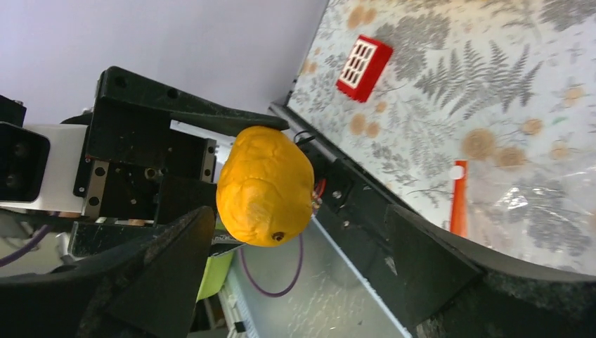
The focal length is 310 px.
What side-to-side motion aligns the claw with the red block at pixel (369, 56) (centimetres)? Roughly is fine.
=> 11 to the right
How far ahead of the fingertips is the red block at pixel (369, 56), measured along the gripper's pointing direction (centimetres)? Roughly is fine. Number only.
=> 38
